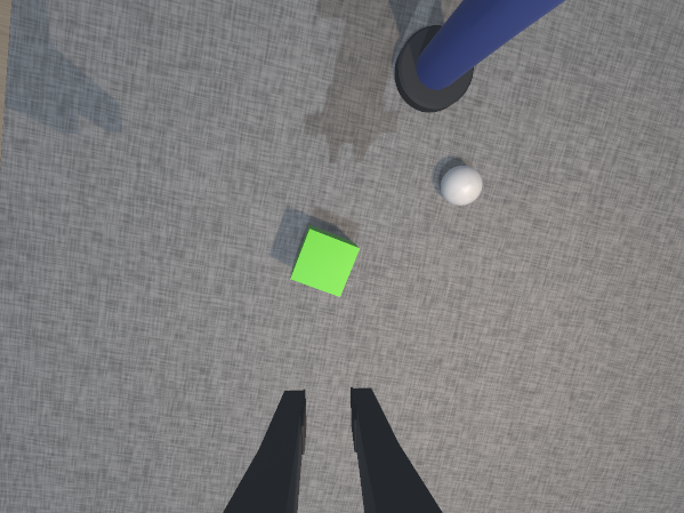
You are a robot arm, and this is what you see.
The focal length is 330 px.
I want to know how far the ball located at (461, 185) is from the camera. Answer in cm. Round it.
Answer:
about 38 centimeters
I want to know how far the block located at (324, 261) is from the camera. Answer in cm. Round it.
Answer:
about 37 centimeters
I want to know how far the spot at (147, 110) is from the camera. Answer in cm. Round it.
Answer:
about 38 centimeters
I want to know how far the spot at (648, 422) is from the camera. Answer in cm. Round it.
Answer:
about 53 centimeters
I want to know how far the spot at (677, 471) is from the camera. Answer in cm. Round it.
Answer:
about 55 centimeters
I want to know how far the spot at (614, 19) is from the camera. Answer in cm. Round it.
Answer:
about 42 centimeters
